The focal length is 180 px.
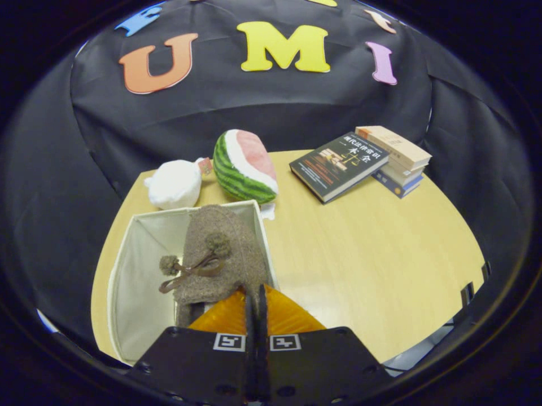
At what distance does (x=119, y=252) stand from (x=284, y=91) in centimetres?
73.8

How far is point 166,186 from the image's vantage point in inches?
15.04

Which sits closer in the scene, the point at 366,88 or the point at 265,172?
the point at 265,172

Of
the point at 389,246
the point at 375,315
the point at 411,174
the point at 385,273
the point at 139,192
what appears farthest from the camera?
the point at 139,192

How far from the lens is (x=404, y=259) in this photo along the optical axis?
30.8 cm

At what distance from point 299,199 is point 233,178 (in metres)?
0.181

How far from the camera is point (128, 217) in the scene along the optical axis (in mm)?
434

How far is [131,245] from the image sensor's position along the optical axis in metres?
0.204

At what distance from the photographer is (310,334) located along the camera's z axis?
0.208ft

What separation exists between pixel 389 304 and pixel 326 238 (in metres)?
0.223

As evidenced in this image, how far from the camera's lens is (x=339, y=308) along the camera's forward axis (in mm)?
250

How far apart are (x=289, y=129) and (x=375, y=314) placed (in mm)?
749

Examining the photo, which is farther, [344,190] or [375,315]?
[344,190]

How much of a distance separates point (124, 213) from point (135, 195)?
3.74 inches

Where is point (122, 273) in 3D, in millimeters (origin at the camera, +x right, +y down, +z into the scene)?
(-197, 108, 162)

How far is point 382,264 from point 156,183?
566mm

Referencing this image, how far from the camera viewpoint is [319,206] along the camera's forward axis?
44.6 cm

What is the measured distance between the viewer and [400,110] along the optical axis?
640 millimetres

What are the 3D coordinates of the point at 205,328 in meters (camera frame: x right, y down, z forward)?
(-0.035, 0.080, 0.072)

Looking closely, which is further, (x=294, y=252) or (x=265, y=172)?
(x=265, y=172)

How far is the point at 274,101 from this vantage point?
593 mm

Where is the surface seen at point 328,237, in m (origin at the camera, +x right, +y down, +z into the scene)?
(0.126, 0.084, 0.375)

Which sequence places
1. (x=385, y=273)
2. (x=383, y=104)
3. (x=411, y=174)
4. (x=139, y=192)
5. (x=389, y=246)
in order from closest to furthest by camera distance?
(x=385, y=273)
(x=389, y=246)
(x=411, y=174)
(x=139, y=192)
(x=383, y=104)
